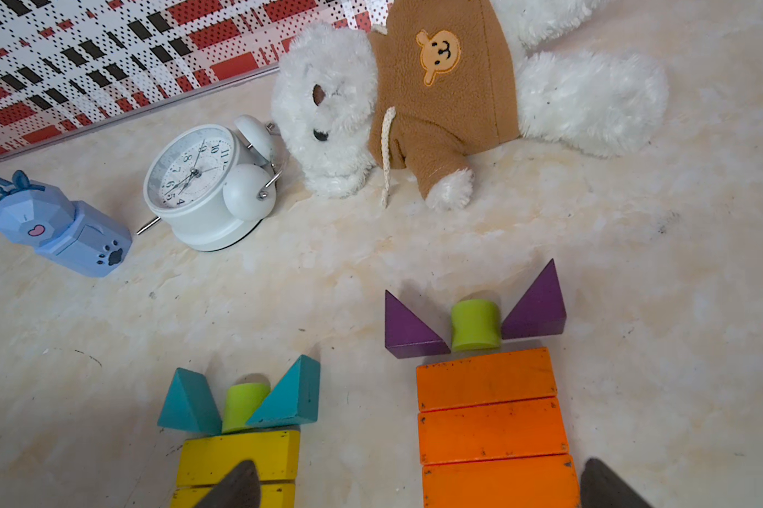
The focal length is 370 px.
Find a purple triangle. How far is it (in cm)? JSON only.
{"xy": [412, 341], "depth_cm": 25.2}
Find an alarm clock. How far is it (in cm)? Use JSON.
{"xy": [210, 176], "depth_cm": 35.6}
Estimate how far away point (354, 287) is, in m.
0.316
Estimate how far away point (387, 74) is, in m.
0.291
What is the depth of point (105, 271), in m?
0.398
